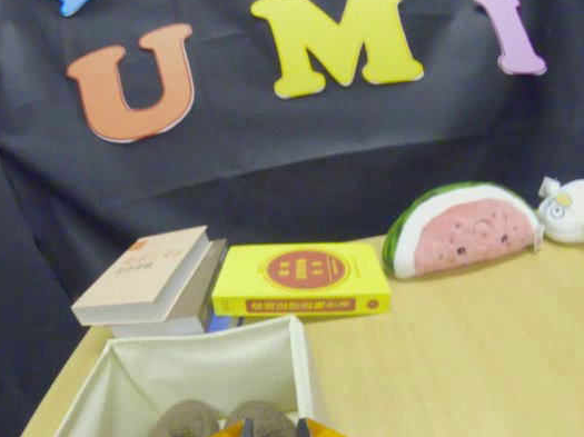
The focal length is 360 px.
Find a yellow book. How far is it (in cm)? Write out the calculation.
Position in the image: (279, 278)
Edge pixels: (216, 282), (385, 278)
Apparent size = √((385 - 216)² + (282 - 278)²) = 169 px
Real size ≈ 25.8 cm
Depth = focal length · real size / apparent size = 360 · 25.8 / 169 = 55.0 cm
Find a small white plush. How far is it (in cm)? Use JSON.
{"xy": [581, 211], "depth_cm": 48.9}
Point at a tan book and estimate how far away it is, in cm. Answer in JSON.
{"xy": [136, 289], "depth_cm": 49.8}
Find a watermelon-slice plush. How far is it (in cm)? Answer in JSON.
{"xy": [467, 225], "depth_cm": 53.0}
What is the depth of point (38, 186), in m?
0.782
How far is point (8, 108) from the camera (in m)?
0.645
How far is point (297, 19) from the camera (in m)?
0.617
